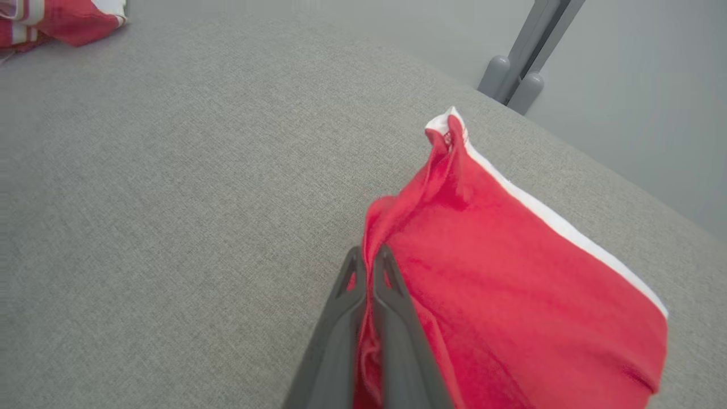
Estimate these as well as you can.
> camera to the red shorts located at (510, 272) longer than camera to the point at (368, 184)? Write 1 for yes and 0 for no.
0
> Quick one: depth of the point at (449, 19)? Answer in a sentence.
The point at (449, 19) sits 53.4 cm from the camera.
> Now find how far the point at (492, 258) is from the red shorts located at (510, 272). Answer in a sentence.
The distance from the red shorts located at (510, 272) to the point at (492, 258) is 1.3 cm.
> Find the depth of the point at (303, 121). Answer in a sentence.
The camera is separated from the point at (303, 121) by 23.2 cm.
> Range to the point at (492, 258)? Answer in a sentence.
The distance between the lens and the point at (492, 258) is 16.2 cm.
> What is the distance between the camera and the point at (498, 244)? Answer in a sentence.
The distance between the lens and the point at (498, 244) is 16.7 cm.
